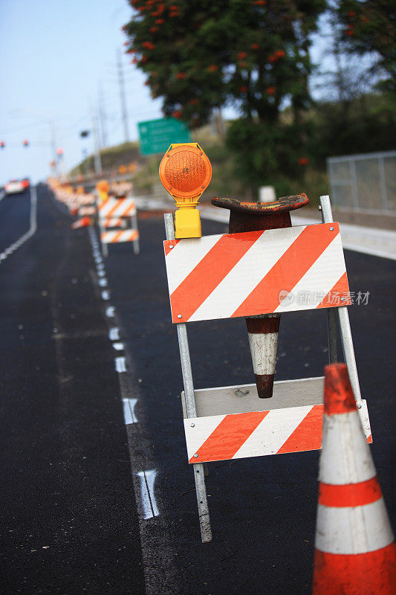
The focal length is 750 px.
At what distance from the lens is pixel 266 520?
13.1ft

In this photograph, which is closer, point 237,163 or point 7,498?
point 7,498

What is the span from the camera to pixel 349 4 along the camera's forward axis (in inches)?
822

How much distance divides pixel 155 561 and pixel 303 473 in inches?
52.3

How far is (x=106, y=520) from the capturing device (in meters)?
4.11

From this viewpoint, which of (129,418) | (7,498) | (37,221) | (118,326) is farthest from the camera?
(37,221)

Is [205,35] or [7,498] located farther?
[205,35]

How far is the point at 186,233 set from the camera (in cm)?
368

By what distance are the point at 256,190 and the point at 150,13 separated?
25.0ft

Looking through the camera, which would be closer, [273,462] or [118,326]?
[273,462]

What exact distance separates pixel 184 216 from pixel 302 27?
2402 cm

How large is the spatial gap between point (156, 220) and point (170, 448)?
78.1 feet

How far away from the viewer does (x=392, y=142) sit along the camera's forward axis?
28.1 m

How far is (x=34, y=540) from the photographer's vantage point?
3934mm

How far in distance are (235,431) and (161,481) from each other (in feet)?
3.64

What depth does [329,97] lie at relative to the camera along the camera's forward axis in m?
31.6

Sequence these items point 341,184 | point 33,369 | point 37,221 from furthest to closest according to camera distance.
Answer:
1. point 37,221
2. point 341,184
3. point 33,369

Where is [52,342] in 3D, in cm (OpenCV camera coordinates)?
(-176, 54, 906)

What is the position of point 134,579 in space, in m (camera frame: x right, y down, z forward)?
(-0.29, 1.30, 3.45)

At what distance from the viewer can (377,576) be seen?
2748 millimetres

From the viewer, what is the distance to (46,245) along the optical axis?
23.8m

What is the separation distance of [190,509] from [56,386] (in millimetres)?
3209

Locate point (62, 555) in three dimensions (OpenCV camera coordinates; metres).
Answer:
(-0.68, 1.28, 3.73)
